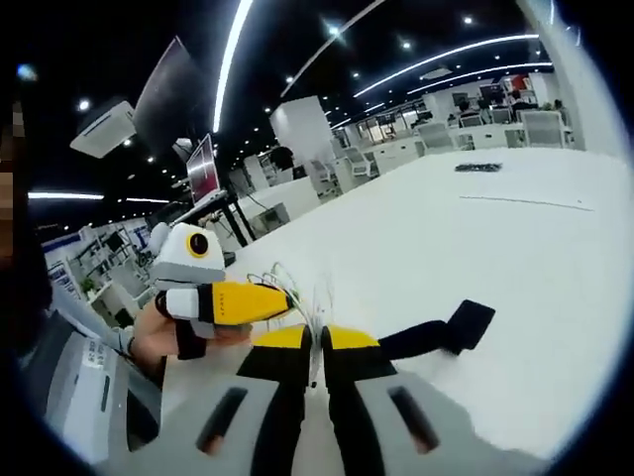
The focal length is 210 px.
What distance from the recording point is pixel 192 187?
873 millimetres

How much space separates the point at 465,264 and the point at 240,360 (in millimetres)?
266

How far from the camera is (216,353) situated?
0.20m

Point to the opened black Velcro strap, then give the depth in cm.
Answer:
(441, 333), 11.4 cm

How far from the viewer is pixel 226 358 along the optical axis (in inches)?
7.60

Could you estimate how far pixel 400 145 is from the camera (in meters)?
2.37

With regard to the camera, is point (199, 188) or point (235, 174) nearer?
point (199, 188)

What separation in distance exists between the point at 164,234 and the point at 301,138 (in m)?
4.65

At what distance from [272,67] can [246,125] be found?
2.18 m

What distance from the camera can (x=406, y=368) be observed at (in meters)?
0.12

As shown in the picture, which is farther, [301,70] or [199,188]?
[301,70]

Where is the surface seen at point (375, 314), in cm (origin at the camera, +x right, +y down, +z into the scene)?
(5.7, 7.6, 18.5)

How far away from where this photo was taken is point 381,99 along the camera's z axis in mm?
4961

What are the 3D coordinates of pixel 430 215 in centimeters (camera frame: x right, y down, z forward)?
(19.9, -3.5, 32.4)

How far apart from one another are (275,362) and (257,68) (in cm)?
394.3

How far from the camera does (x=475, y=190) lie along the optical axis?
1.083ft

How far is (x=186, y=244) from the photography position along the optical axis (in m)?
0.18
